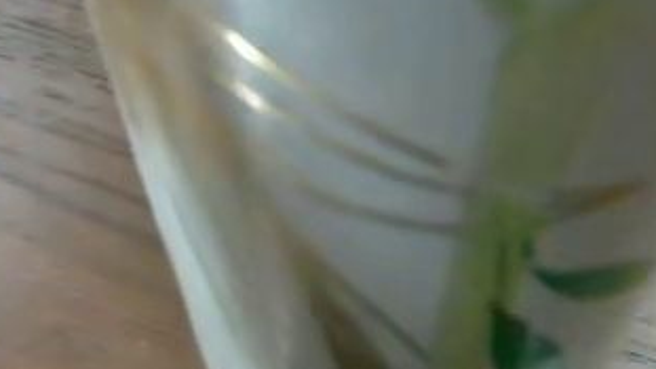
The spot at pixel x=562, y=351 has a depth from the camera of 13.9 cm.
The spot at pixel x=591, y=49 has a depth from the camera of 10.5 cm.
The spot at pixel x=188, y=298 has a depth from the camera of 16.6 cm.
The spot at pixel x=515, y=5 has a depth from the camera of 10.3 cm.
The spot at pixel x=161, y=39 has a depth from the camera of 12.6 cm.
The spot at pixel x=494, y=127 has a depth from the camera of 11.4 cm.
